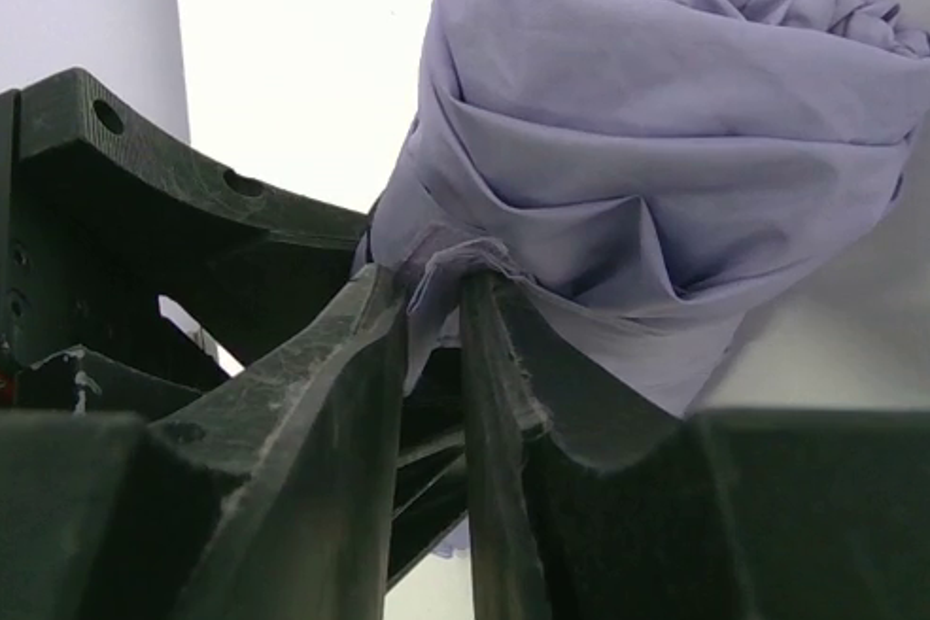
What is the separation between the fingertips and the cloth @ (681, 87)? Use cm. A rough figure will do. approximately 6 centimeters
